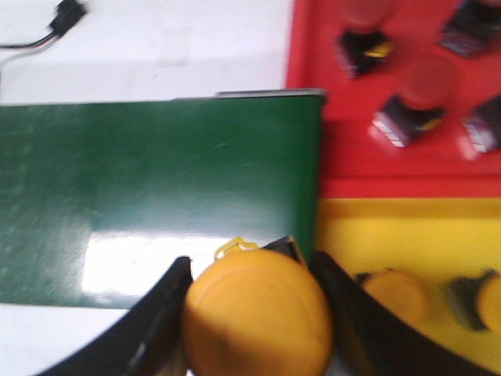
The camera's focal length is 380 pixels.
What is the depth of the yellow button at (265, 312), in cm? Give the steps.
Actual size ≈ 3.3 cm
Opposite edges: (183, 312), (329, 312)
Size in pixels = 329 − 183 = 146 px
Depth = focal length × actual size / size in pixels = 380 × 3.3 / 146 = 8.6 cm
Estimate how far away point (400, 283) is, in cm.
23.0
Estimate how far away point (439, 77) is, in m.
0.251
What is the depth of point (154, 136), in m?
0.282
